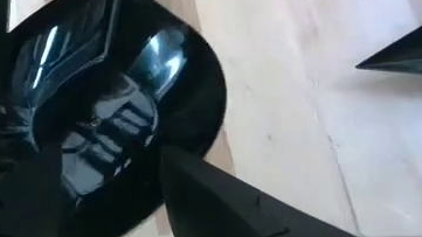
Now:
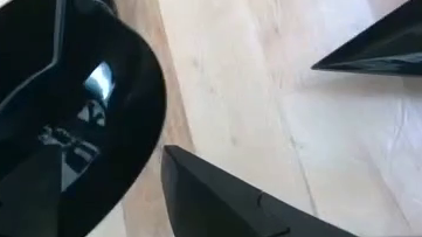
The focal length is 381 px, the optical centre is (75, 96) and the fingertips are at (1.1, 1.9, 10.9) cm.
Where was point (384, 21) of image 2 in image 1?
out of view
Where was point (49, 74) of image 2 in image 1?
[98, 65]
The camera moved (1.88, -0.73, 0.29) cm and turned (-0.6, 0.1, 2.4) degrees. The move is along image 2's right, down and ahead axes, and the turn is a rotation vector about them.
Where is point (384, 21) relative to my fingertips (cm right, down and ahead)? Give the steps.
In image 1: out of view, so can't triangulate
Depth by eye ≈ 14.1 cm
Right of the camera ≈ 11.6 cm
Down from the camera ≈ -2.8 cm
From the fingertips = (right, down, depth) - fingertips = (11.6, -2.8, 14.1) - (1.1, 1.9, 10.9) = (10.5, -4.7, 3.2) cm
Would the fingertips close on that exact spot? no
